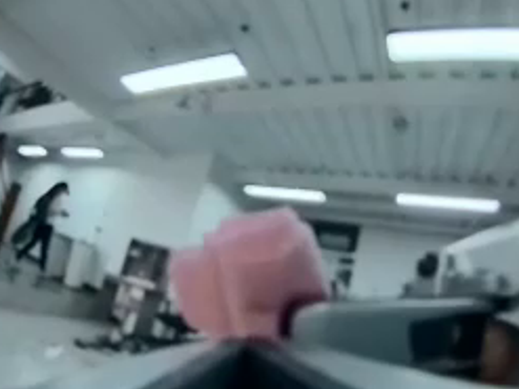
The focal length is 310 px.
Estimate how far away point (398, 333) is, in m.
0.130
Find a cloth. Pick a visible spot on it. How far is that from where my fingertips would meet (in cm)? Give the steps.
Where the fingertips would meet: pixel (261, 330), depth ≈ 11.0 cm
Cloth: pixel (248, 274), depth ≈ 14.0 cm
Forward = object depth - fingertip depth = 14.0 - 11.0 = 3.0 cm
Right of the fingertips ≈ -0.4 cm
Down from the fingertips ≈ -1.3 cm
Total distance = √(forward² + right² + down²) = √(3.0² + (-0.4)² + (-1.3)²) = 3.3 cm
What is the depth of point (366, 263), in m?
4.628
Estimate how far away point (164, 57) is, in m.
2.830
